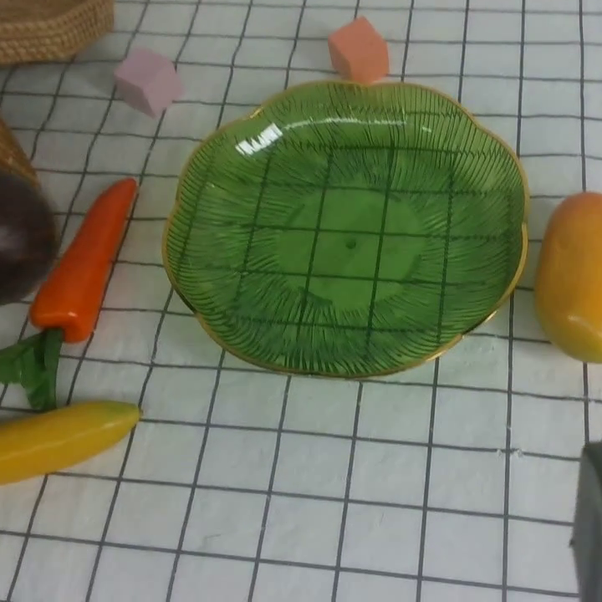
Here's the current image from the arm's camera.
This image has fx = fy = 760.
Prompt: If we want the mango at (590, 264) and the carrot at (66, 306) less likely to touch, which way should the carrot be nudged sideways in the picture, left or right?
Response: left

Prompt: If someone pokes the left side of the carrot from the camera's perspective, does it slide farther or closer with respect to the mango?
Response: closer

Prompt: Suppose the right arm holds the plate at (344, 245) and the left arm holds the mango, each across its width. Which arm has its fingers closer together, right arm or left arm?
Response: left arm

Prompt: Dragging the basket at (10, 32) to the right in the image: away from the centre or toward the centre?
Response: toward the centre

